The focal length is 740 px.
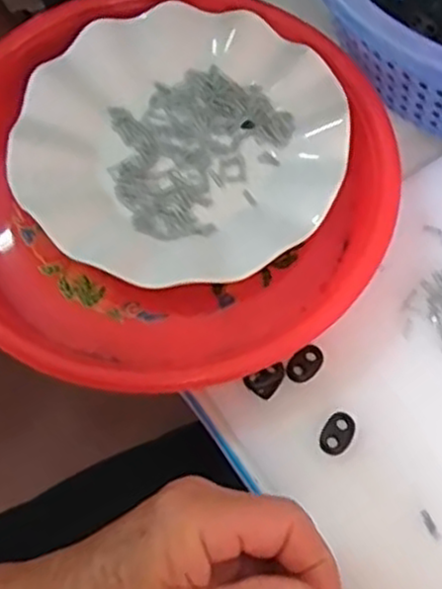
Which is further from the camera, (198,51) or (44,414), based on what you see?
(44,414)

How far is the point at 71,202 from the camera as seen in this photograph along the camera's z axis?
0.405m

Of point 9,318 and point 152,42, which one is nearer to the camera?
point 9,318

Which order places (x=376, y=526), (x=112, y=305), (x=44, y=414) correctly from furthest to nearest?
(x=44, y=414), (x=112, y=305), (x=376, y=526)

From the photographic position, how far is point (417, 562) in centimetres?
36.0

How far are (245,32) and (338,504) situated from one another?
0.286 metres

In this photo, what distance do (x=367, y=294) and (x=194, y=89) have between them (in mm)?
166

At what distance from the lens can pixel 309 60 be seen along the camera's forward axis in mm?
435

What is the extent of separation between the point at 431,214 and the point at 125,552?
0.251 meters

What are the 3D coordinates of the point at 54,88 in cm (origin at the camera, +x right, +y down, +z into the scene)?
(-9.8, -12.2, 43.5)

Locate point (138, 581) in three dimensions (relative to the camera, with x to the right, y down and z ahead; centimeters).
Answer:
(-3.0, 10.7, 28.2)

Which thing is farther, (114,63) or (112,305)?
(114,63)

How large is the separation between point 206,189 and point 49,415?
26.37 inches

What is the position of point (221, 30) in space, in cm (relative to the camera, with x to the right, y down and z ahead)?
(0.1, -16.6, 46.0)

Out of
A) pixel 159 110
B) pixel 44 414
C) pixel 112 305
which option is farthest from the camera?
pixel 44 414

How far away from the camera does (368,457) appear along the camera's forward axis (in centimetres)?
37.3

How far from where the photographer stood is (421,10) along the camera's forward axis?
478 mm

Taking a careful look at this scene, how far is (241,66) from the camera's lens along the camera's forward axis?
0.451 metres

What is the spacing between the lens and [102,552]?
293 millimetres

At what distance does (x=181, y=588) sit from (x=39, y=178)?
0.226 metres

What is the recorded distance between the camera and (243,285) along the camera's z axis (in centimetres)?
40.3

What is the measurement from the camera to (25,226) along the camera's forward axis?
16.66 inches

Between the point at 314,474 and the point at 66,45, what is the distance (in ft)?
0.947
